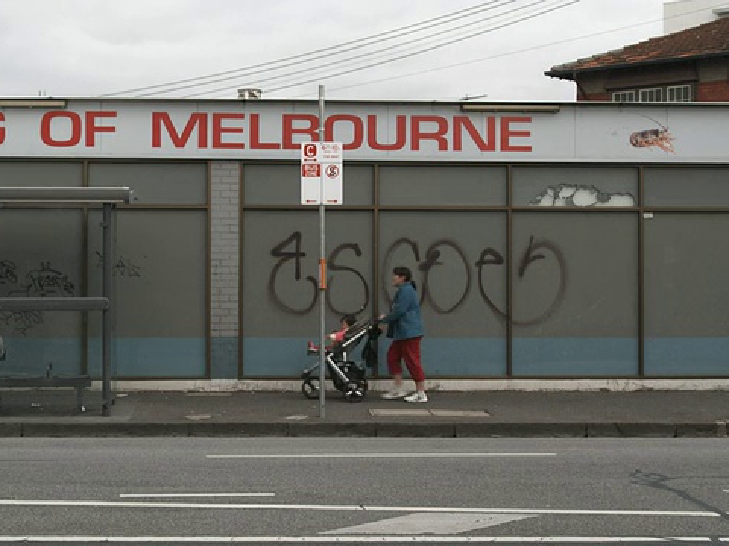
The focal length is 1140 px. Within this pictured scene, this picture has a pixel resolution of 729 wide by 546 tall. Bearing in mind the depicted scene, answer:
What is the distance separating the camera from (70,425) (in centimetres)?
1302

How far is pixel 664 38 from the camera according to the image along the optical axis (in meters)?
33.7

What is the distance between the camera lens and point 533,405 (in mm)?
14990

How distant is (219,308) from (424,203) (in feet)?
10.8

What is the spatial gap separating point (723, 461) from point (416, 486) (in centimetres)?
345

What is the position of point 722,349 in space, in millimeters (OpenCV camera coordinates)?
(5253, 1127, 16789)

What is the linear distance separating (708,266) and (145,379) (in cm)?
836

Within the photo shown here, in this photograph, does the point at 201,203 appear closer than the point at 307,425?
No

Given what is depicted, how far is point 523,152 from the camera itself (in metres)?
16.4

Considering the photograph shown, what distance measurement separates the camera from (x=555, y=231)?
16586 mm

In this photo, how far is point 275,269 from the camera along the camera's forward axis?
16182 mm

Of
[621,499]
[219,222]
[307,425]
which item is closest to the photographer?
[621,499]

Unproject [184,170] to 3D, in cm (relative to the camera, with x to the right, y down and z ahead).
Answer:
(-255, -145, 1605)

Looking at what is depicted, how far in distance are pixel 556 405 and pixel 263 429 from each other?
13.6 ft

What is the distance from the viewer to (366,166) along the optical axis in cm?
1630

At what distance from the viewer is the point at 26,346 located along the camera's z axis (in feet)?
47.9

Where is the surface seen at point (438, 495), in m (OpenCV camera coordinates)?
(0.58, 1.75, 8.93)

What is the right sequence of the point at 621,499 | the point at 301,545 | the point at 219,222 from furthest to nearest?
1. the point at 219,222
2. the point at 621,499
3. the point at 301,545

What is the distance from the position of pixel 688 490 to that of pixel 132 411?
7241 mm

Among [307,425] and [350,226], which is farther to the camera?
[350,226]

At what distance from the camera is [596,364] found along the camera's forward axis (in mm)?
16613

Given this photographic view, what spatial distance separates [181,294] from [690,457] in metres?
7.61

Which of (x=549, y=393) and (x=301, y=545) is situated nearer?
(x=301, y=545)
